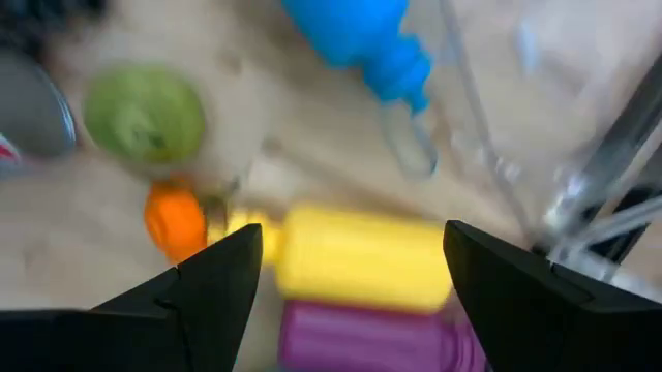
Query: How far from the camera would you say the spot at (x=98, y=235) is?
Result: 300 millimetres
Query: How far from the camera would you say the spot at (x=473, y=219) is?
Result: 326 millimetres
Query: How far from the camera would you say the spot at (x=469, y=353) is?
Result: 292 millimetres
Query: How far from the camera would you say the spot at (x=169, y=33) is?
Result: 269 millimetres
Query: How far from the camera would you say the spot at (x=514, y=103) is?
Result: 303 millimetres
